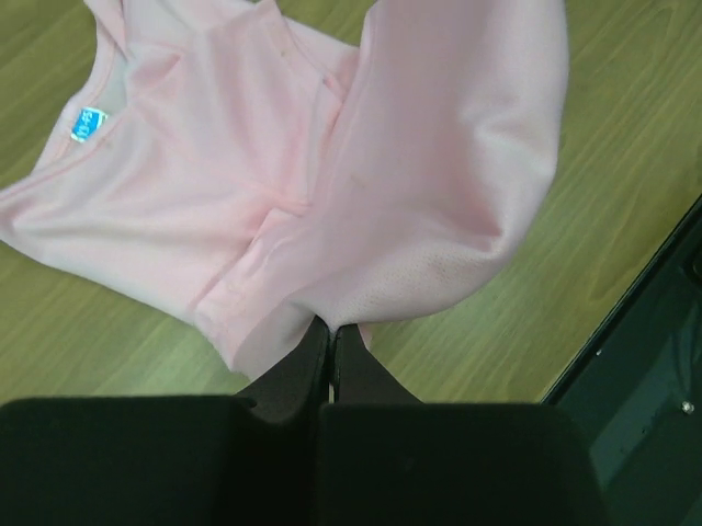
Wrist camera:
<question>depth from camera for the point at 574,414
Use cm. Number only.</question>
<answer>31.0</answer>
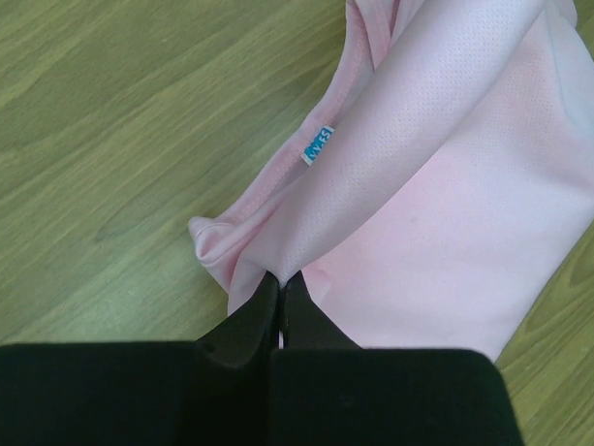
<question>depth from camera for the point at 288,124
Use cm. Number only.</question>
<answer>21.6</answer>
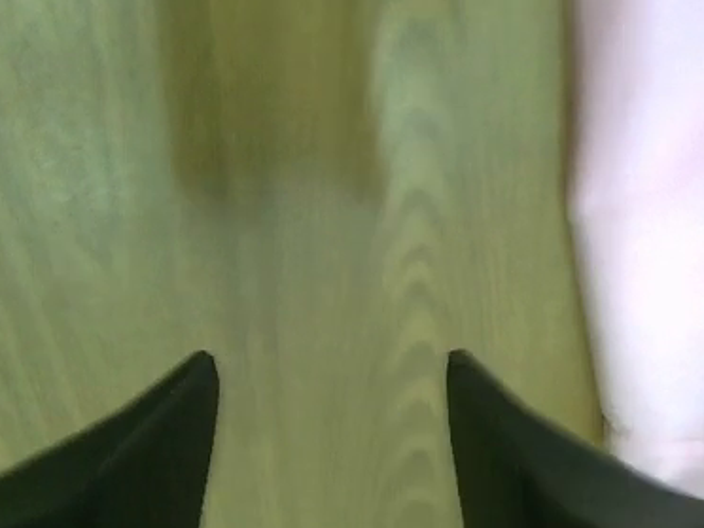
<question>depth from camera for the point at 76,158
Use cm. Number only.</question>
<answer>16.2</answer>
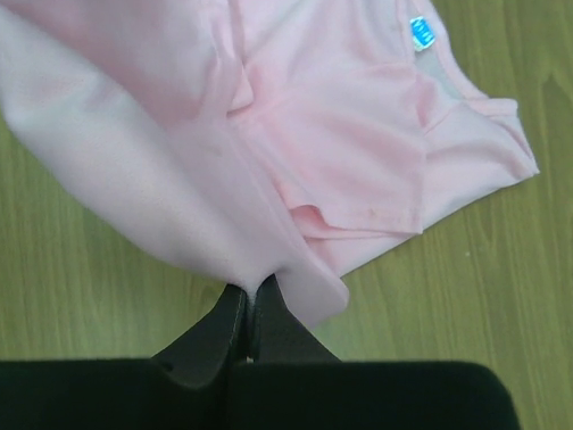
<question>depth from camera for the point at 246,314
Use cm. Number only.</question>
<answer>11.2</answer>
